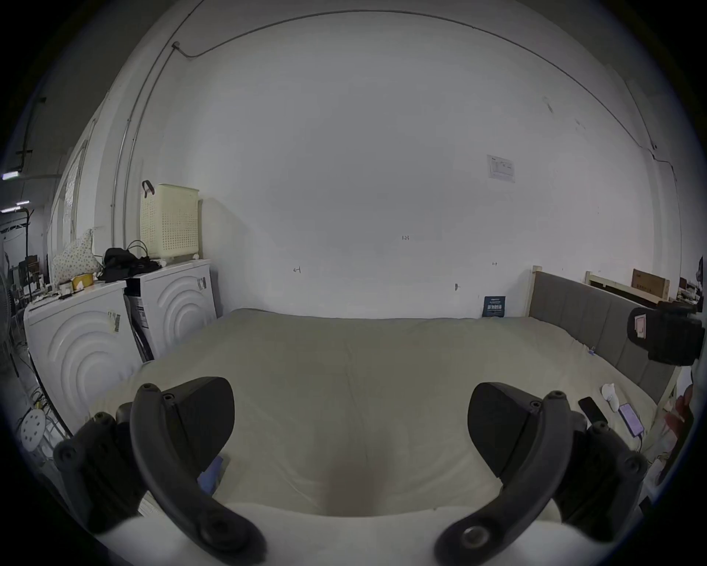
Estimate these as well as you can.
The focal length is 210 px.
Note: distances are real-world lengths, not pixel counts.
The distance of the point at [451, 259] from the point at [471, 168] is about 59.7 centimetres.
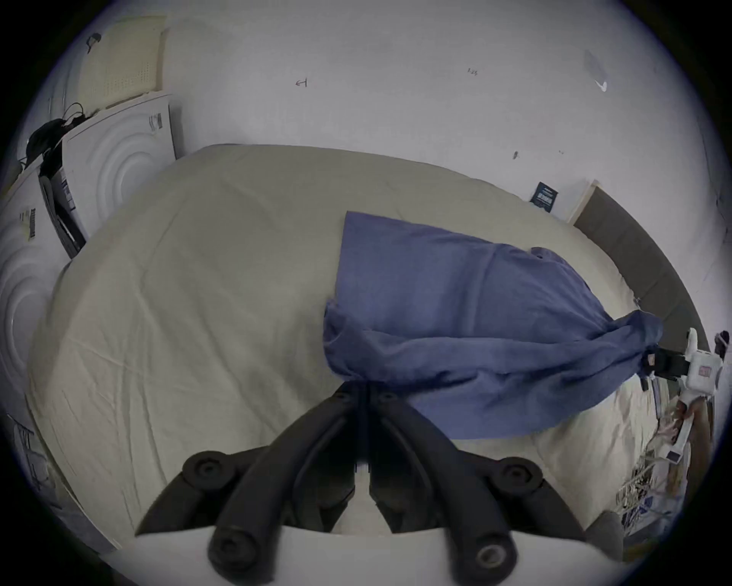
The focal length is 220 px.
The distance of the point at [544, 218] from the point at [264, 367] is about 109.4 centimetres.
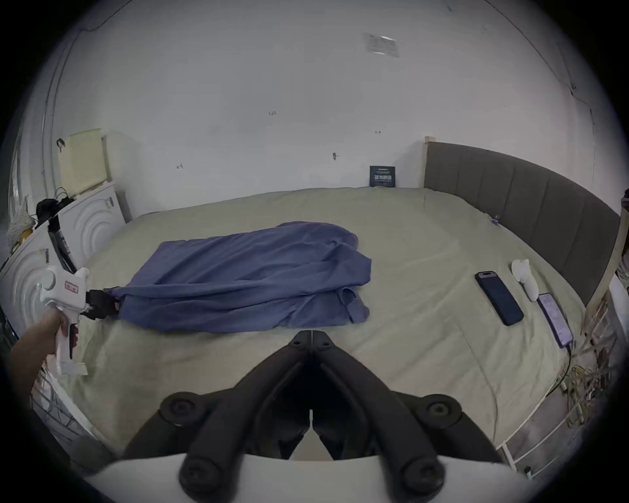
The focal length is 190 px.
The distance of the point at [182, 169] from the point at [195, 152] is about 13.5 centimetres.
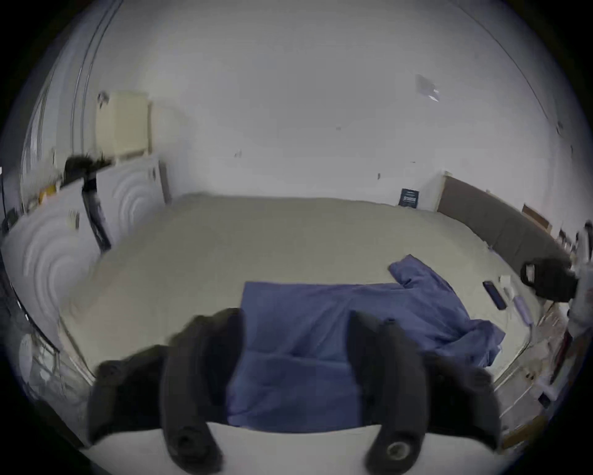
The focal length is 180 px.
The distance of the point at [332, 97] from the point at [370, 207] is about 73.9 centimetres.
